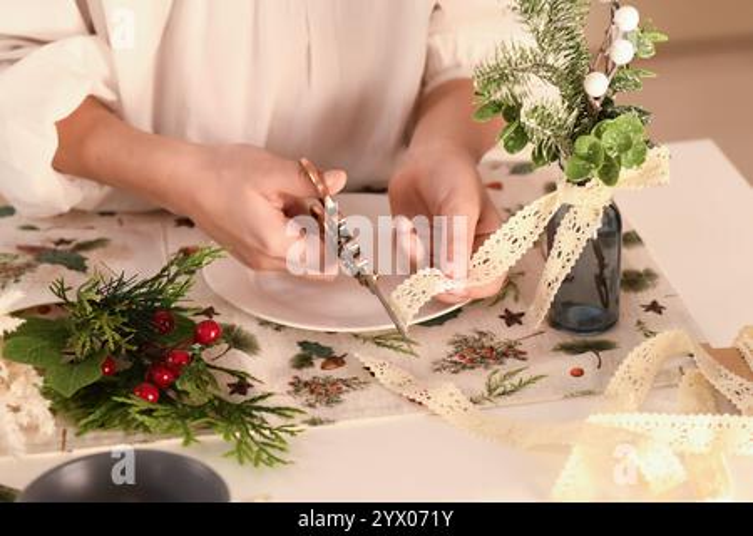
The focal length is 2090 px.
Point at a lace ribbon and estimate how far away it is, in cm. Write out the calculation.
Position in the image: (531, 231)
Endpoints: (400, 315), (668, 164)
Apparent size = √((668 - 400)² + (315 - 164)²) = 308 px
Physical size ≈ 23.3 cm
Distance from the camera = focal length · physical size / apparent size = 2090 · 23.3 / 308 = 158.1 cm
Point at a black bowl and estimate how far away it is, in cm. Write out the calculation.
Position in the image: (143, 488)
Endpoints: (22, 491), (221, 479)
Apparent size = √((221 - 22)² + (491 - 479)²) = 199 px
Physical size ≈ 13.1 cm
Distance from the camera = focal length · physical size / apparent size = 2090 · 13.1 / 199 = 137.6 cm
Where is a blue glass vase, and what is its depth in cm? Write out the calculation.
Position in the image: (589, 278)
Endpoints: (579, 334), (609, 205)
Apparent size = √((609 - 579)² + (334 - 205)²) = 132 px
Physical size ≈ 10.1 cm
Distance from the camera = focal length · physical size / apparent size = 2090 · 10.1 / 132 = 159.9 cm
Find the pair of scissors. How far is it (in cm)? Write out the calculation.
Position in the image: (345, 240)
Endpoints: (298, 161), (404, 337)
Apparent size = √((404 - 298)² + (337 - 161)²) = 205 px
Physical size ≈ 15.8 cm
Distance from the camera = focal length · physical size / apparent size = 2090 · 15.8 / 205 = 161.1 cm
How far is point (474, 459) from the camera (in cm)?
145.8
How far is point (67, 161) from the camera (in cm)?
182.1
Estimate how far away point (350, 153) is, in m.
1.943
